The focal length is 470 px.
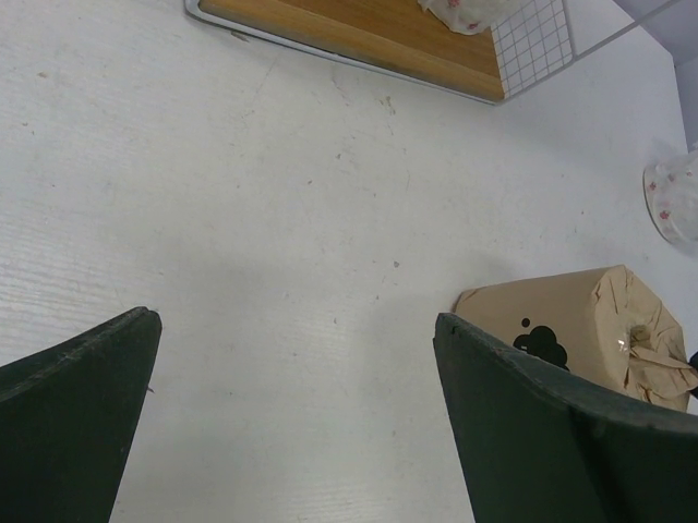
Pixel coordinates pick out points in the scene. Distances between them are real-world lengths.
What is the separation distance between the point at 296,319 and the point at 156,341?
0.461 feet

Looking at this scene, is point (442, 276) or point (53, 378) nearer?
point (53, 378)

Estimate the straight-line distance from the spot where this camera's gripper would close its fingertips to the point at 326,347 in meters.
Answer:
0.148

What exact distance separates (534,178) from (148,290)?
0.385 metres

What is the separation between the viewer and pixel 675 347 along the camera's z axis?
1.000 feet

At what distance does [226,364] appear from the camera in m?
0.252

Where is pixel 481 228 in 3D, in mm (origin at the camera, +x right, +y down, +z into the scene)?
(111, -28, 410)

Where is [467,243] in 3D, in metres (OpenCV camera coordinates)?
(0.096, -0.014, 0.394)

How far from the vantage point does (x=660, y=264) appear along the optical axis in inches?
23.79

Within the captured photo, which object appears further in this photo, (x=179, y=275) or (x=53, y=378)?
(x=179, y=275)

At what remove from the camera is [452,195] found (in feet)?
1.296

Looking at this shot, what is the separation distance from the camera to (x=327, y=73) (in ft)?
1.118

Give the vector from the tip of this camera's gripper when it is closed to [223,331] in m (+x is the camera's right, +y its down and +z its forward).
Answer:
(-0.052, 0.020, 0.107)

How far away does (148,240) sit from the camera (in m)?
0.240

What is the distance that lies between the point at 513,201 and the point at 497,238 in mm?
49

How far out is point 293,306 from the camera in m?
0.285

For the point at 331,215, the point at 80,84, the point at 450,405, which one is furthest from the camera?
the point at 331,215

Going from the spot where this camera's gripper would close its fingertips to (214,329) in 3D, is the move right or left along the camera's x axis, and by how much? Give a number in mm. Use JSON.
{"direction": "left", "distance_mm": 56}

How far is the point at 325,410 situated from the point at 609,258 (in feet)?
1.300

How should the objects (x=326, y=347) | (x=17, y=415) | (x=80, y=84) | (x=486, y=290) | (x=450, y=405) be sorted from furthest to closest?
(x=486, y=290)
(x=326, y=347)
(x=80, y=84)
(x=450, y=405)
(x=17, y=415)

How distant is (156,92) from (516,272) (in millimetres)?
323

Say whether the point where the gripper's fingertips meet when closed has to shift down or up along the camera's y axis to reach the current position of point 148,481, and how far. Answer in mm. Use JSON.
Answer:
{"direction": "down", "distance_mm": 87}

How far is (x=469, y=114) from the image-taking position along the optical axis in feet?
1.423

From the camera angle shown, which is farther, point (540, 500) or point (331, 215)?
point (331, 215)

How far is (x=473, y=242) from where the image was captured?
1.310 ft

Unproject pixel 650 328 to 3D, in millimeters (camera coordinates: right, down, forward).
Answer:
(182, 41, 298)

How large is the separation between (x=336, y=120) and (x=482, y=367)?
0.261 m
